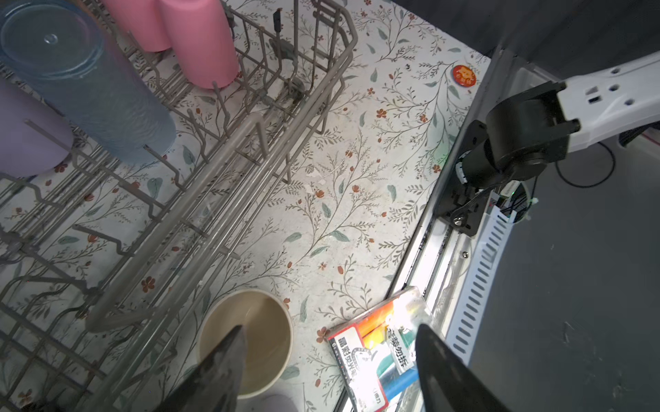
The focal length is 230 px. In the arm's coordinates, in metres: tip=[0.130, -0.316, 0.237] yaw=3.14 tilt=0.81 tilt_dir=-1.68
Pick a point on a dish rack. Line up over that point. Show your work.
Dish rack: at (289, 84)
Where the gripper would land: (310, 307)
Gap right in the image ~ -0.037 m
Gap up in the image ~ 0.300 m
Image right, in the arm's axes = (cos(yaw), sin(yaw)) = (cos(3.14), sin(3.14)) = (-1.000, 0.002)
Image up, in the arm's axes = (-sin(yaw), cos(yaw)) = (-0.002, -1.000)
Move = gap right * image right + gap up * image up = -0.037 * (-1.000, 0.002) + 0.300 * (-0.002, -1.000) = (0.036, -0.300) m
New position = tip + move = (0.130, -0.316) + (0.036, -0.300) = (0.166, -0.616) m
Distance to move = sqrt(0.036**2 + (-0.300)**2) = 0.302 m
Lined up already (within 0.02 m)? 0.302 >= 0.02, so no
